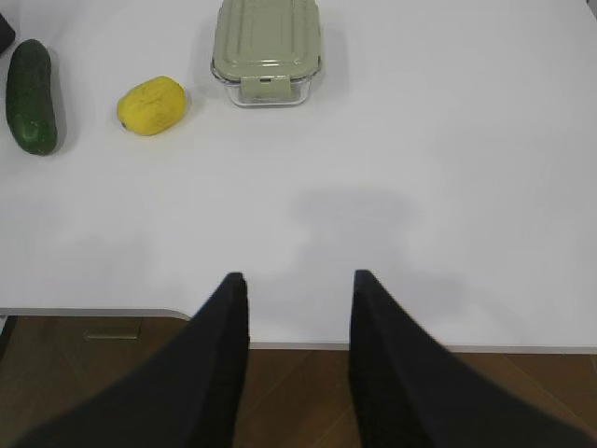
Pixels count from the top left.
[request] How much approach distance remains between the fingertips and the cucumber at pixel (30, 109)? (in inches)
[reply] In the pointing direction, the distance still to close between the jaws and the cucumber at pixel (30, 109) is 13.3 in.
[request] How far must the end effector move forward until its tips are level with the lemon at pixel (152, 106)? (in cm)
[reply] To be level with the lemon at pixel (152, 106), the gripper must still advance 33.5 cm.
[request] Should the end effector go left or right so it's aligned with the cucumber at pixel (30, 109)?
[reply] The cucumber at pixel (30, 109) lies to the gripper's left.
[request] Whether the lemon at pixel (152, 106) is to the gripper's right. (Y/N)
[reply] N
